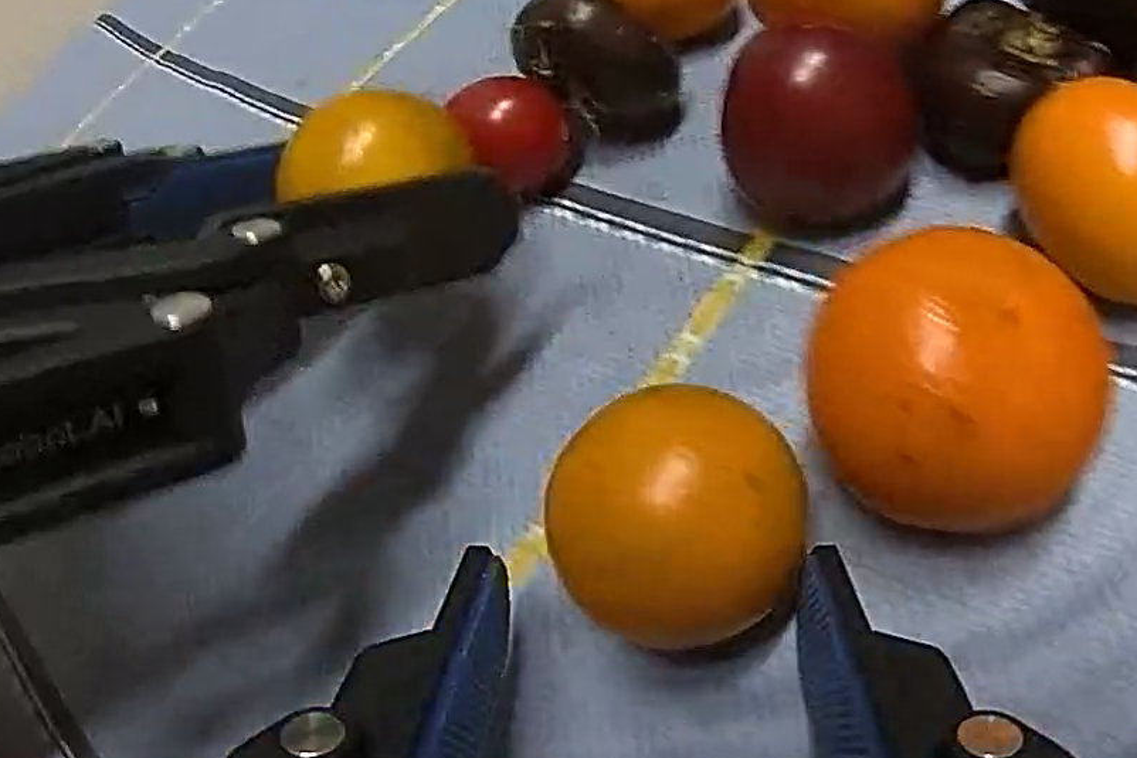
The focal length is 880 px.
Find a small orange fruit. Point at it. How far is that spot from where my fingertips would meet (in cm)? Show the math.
Where the fingertips would meet: pixel (662, 590), depth ≈ 12.9 cm
Small orange fruit: pixel (675, 516), depth ≈ 10.7 cm
Forward = object depth − fingertip depth = 10.7 − 12.9 = -2.2 cm
Right of the fingertips ≈ 0.1 cm
Down from the fingertips ≈ -1.6 cm
Distance = √(forward² + right² + down²) = √((-2.2)² + 0.1² + (-1.6)²) = 2.7 cm
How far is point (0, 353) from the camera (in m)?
0.076
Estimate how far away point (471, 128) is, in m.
0.187
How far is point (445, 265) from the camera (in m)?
0.138
